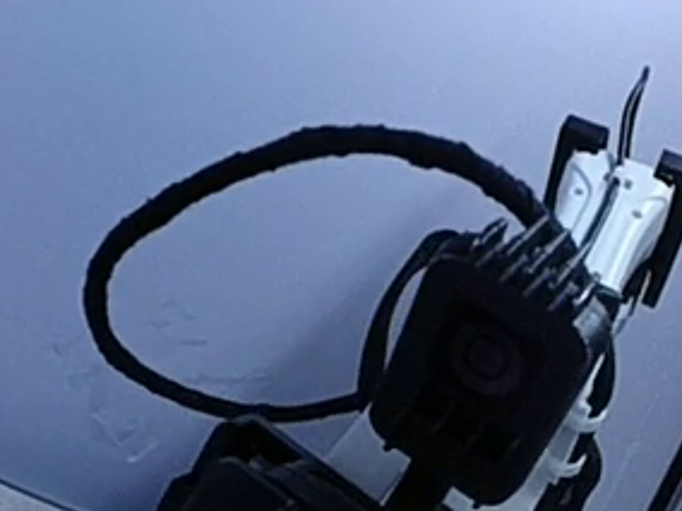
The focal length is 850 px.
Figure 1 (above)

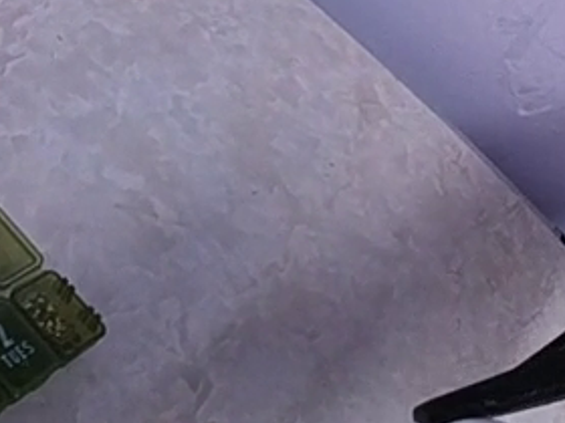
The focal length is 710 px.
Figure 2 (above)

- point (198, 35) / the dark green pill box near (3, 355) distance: 31.5 cm
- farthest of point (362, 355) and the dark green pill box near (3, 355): Point (362, 355)
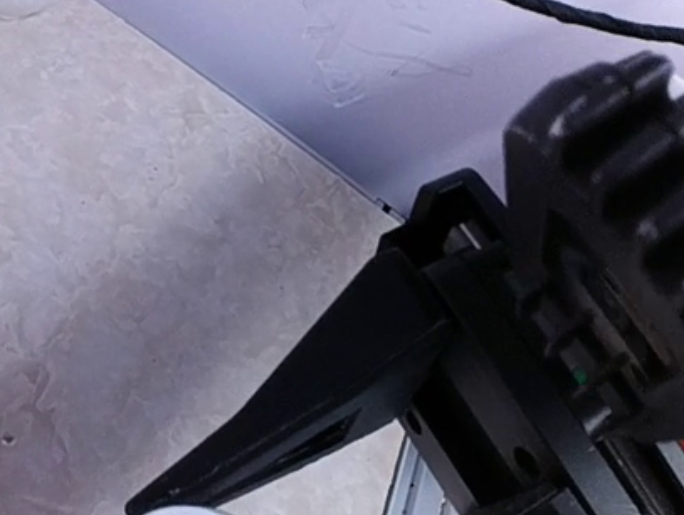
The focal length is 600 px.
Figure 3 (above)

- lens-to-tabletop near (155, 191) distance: 43.4 cm
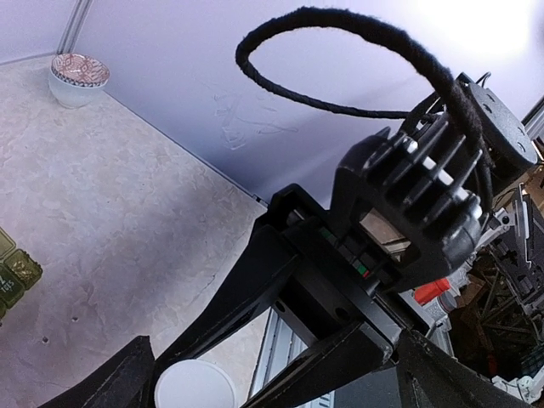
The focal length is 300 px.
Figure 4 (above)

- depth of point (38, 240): 27.1 cm
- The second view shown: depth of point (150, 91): 45.0 cm
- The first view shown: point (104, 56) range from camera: 67.3 cm
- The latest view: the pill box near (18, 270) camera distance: 21.6 cm
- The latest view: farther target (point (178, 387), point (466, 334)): Point (466, 334)
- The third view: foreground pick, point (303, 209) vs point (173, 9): Point (303, 209)
